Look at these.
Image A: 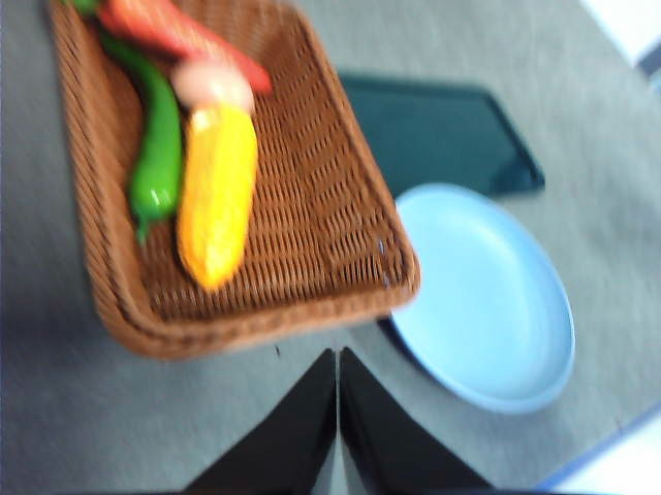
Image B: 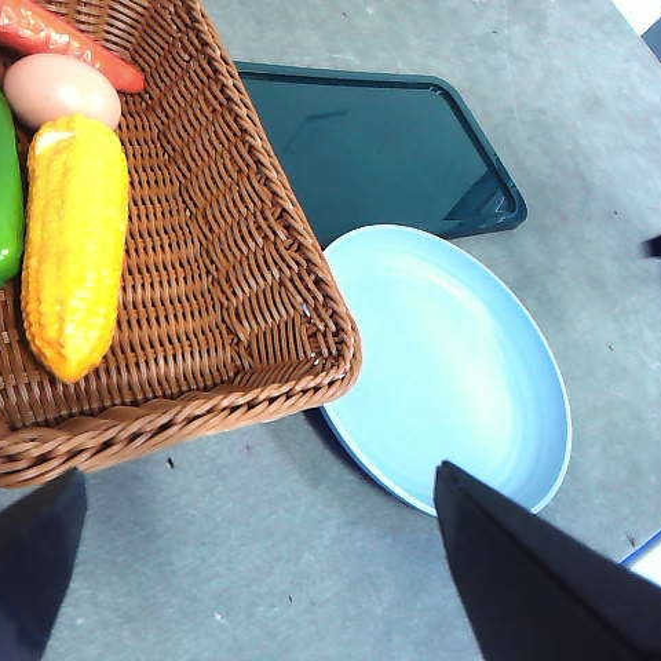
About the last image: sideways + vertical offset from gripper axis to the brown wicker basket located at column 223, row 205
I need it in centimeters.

2.3 left / 1.3 up

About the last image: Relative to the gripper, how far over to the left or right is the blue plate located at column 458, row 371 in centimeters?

13.2 right

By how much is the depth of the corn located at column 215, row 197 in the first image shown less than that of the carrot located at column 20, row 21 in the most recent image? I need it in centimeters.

4.6

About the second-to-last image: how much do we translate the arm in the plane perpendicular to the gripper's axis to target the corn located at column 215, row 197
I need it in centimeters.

7.5 left / 0.1 up

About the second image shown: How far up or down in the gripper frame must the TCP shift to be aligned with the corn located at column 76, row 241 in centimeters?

1.2 up

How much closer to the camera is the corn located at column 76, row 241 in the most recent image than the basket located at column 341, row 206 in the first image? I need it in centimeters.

8.4

